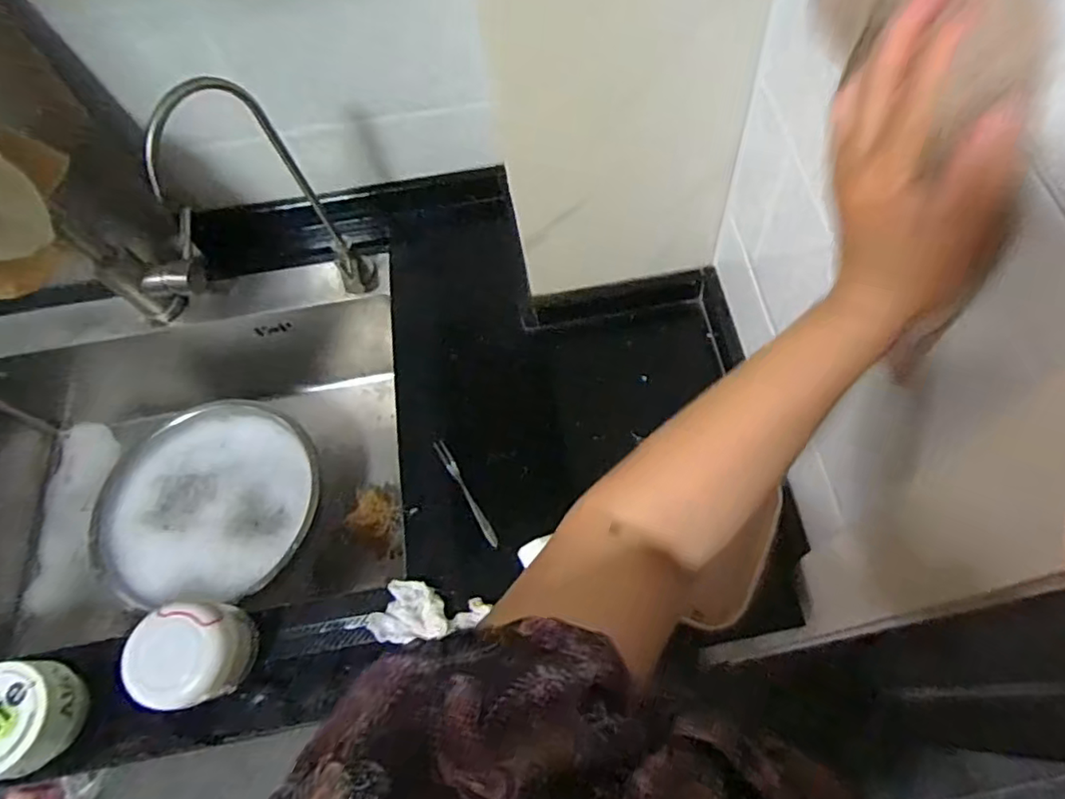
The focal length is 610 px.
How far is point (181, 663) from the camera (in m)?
0.515
